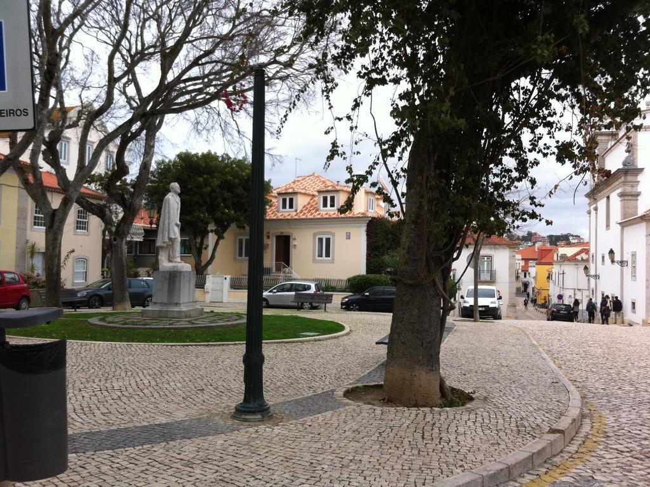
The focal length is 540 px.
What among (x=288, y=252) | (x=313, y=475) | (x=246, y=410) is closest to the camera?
(x=313, y=475)

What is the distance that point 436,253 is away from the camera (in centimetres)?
677

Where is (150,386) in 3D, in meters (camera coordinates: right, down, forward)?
(-2.42, 1.98, 7.47)

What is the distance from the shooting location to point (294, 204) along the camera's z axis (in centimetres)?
4028

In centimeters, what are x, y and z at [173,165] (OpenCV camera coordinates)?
(-977, -506, 3491)

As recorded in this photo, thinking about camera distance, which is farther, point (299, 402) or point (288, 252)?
point (288, 252)

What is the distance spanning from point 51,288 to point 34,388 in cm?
1506

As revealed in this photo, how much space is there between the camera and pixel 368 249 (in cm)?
3662

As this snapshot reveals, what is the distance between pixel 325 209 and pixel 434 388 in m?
32.3

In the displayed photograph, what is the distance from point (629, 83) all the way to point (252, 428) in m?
6.20

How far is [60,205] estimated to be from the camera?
653 inches

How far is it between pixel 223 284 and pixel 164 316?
1460 cm

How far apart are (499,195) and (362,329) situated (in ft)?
32.3

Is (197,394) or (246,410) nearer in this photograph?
(246,410)

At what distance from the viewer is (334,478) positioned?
4.28 m

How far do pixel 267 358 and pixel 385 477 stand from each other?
5914 millimetres

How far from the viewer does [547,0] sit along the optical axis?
19.8 feet

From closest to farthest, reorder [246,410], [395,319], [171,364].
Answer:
[246,410] < [395,319] < [171,364]

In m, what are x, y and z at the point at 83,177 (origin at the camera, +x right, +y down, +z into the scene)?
(-7.45, -2.04, 16.66)

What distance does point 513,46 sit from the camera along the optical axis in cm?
647

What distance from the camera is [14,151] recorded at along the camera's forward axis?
1440 centimetres

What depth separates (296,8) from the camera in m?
7.98
